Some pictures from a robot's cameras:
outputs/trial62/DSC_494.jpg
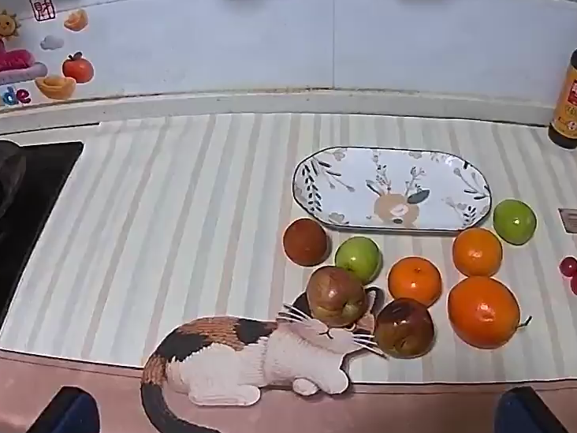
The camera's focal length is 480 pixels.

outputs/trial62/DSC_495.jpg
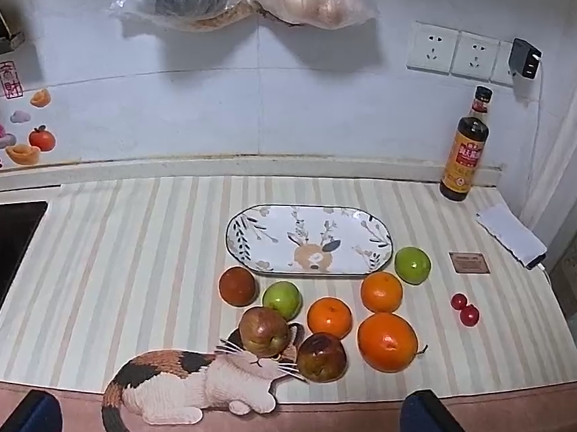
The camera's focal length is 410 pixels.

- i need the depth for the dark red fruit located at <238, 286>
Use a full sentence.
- From where the picture was taken, the dark red fruit located at <238, 286> is about 579 mm away.
